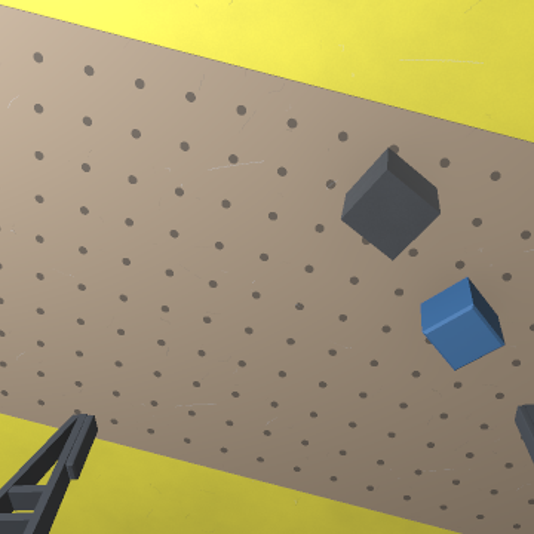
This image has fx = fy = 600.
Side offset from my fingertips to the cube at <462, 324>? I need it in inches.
2.8 in right
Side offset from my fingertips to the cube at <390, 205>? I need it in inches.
1.4 in right
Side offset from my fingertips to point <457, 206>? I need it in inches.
2.7 in right
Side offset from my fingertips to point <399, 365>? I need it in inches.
2.0 in right
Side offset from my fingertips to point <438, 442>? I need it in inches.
3.0 in right
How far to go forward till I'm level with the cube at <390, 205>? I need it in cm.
about 11.9 cm
